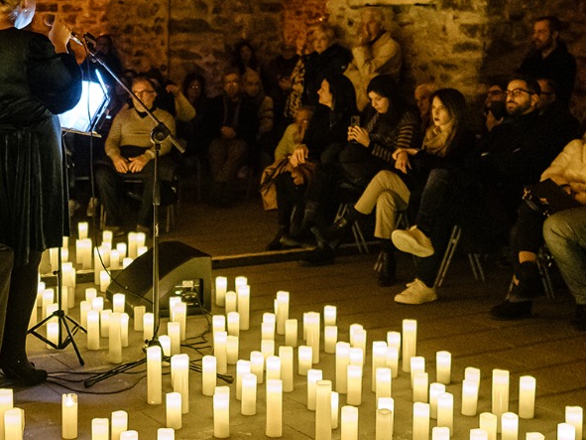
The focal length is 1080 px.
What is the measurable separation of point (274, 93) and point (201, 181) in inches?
51.4

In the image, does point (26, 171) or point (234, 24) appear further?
point (234, 24)

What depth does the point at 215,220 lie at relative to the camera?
8358 mm

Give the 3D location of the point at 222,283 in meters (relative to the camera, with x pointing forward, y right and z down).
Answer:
(5.57, -0.37, 0.32)

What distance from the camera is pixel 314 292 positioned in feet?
20.3

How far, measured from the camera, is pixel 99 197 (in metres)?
7.65

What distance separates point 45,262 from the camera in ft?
20.2

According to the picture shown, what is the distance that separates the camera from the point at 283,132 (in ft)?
29.2

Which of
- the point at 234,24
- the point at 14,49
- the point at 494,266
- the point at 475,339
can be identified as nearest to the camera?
the point at 14,49

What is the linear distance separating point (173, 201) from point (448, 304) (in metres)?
2.22

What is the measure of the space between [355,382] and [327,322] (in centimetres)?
85

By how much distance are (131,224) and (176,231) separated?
38 cm

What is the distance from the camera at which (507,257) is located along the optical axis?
21.5ft

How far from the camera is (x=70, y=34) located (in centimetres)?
426

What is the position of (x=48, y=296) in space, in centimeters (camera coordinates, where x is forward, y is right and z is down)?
(552, -126, 40)

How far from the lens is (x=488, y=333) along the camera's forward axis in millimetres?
5479

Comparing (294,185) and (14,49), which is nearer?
(14,49)

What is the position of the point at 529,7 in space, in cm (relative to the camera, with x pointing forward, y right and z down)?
(766, 163, -148)

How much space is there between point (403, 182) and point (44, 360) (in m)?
2.50

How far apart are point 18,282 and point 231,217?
4.09 meters

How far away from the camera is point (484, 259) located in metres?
7.00

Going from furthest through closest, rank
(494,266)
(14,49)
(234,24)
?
1. (234,24)
2. (494,266)
3. (14,49)

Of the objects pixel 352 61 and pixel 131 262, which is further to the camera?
pixel 352 61
